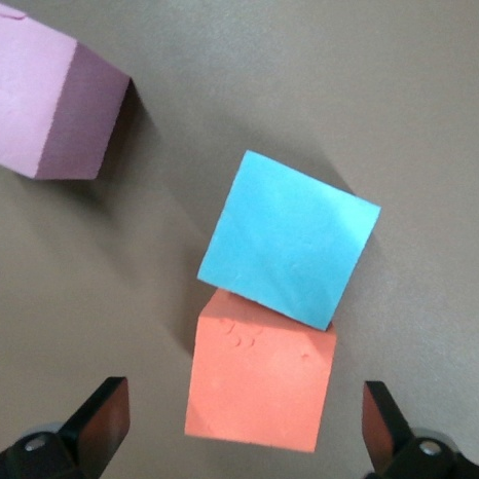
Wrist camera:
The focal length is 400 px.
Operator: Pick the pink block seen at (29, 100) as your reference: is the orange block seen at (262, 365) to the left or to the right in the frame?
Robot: Right.
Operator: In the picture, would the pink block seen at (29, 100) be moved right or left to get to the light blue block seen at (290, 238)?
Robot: Right.
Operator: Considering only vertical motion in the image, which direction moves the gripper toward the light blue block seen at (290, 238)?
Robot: Up.
